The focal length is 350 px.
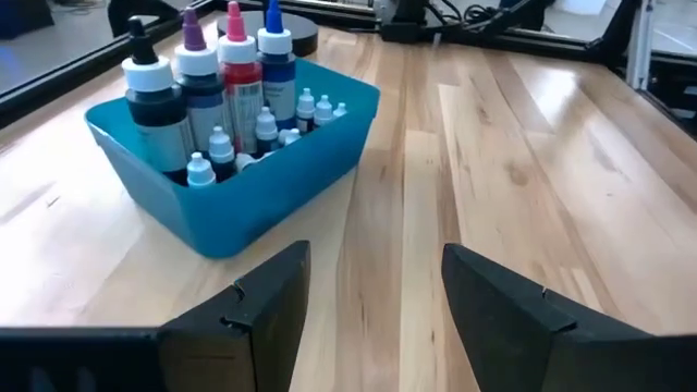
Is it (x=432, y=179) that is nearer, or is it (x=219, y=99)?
(x=219, y=99)

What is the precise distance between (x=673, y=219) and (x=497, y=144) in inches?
6.44

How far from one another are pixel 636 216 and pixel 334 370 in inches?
11.59

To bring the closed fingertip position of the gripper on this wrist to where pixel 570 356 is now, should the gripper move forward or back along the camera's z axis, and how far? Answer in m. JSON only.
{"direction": "back", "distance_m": 0.053}

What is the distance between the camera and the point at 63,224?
0.773 feet

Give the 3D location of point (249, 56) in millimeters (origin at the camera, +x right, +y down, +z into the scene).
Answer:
(-77, -109, 268)

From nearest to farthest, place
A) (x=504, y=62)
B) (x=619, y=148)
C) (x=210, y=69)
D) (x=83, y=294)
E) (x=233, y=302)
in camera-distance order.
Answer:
(x=233, y=302)
(x=83, y=294)
(x=210, y=69)
(x=619, y=148)
(x=504, y=62)

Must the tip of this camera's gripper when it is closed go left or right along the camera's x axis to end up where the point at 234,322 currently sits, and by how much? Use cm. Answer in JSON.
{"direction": "left", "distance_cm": 3.0}

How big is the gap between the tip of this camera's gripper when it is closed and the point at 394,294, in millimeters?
119

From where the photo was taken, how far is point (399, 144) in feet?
1.174

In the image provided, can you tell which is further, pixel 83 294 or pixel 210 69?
pixel 210 69

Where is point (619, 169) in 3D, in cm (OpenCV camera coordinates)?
(27.7, -3.1, 36.1)

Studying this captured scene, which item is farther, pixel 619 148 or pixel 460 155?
pixel 619 148

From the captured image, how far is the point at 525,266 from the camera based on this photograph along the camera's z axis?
0.248 m

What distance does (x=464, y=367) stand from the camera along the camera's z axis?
0.620 ft

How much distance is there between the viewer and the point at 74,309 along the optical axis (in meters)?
0.191

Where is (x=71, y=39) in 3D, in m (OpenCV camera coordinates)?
(-2.171, -1.239, 2.708)

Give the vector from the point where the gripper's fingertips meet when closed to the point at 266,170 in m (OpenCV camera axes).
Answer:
(-0.062, -0.037, 0.106)

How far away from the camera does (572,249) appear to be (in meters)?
0.265

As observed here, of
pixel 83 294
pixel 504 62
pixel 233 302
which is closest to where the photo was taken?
pixel 233 302

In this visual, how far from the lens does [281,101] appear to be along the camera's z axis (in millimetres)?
314

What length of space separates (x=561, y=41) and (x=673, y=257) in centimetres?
53.7

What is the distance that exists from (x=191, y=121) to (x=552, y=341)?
26.2 centimetres

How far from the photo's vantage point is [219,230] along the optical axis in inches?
8.30

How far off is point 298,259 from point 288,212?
0.174 m

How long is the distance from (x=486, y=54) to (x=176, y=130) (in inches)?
21.80

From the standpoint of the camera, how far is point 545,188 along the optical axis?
323 millimetres
